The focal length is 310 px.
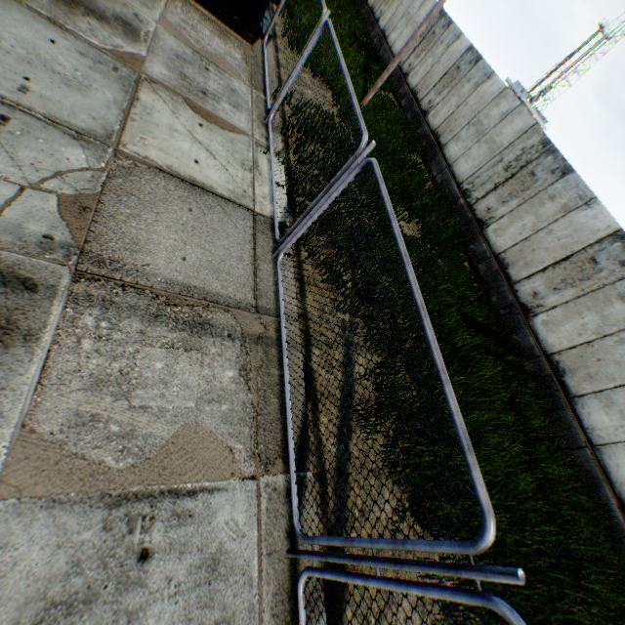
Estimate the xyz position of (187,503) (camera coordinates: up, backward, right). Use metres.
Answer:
(-1.70, -2.78, -1.11)

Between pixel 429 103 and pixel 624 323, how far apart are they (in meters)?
12.8

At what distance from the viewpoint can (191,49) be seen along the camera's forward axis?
6.39m

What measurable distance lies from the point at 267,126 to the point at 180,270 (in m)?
4.66

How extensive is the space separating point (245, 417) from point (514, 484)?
5309mm

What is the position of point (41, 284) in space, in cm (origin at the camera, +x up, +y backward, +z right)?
(26, -288, -250)

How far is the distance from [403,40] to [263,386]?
874 inches

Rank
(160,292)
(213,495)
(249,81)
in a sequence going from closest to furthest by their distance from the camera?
1. (213,495)
2. (160,292)
3. (249,81)

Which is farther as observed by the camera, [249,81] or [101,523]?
[249,81]

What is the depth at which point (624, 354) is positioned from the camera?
25.1 feet

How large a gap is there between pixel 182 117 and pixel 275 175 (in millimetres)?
1747

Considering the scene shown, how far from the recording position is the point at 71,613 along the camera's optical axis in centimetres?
210

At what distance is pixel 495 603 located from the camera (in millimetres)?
1659

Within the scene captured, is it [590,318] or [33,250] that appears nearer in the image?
[33,250]

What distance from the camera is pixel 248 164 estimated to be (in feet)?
18.8

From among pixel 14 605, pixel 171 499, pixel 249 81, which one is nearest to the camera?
pixel 14 605

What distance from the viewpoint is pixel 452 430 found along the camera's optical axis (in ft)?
17.4

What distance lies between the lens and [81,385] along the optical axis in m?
2.71

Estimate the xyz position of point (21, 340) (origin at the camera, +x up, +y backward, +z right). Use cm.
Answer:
(-23, -261, -243)

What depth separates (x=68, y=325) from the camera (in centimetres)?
286

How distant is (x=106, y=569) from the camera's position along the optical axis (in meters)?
2.29

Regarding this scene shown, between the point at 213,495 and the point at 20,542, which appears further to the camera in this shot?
the point at 213,495

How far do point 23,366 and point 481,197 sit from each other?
13416mm
